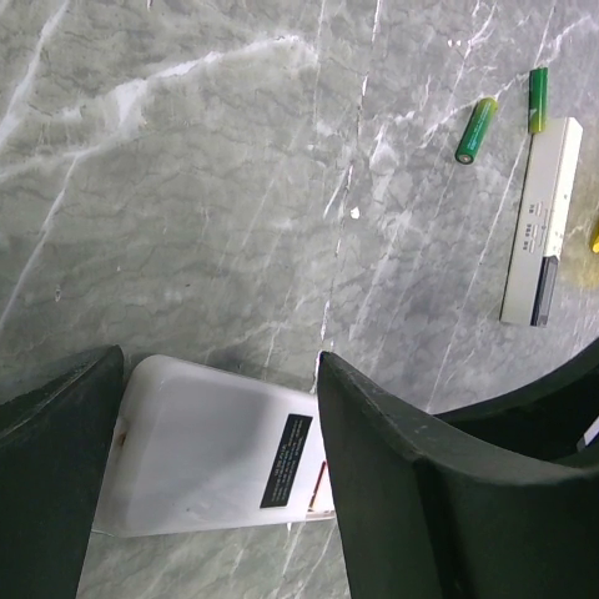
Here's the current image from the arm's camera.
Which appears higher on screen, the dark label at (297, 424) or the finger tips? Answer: The finger tips
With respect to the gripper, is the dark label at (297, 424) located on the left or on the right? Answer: Right
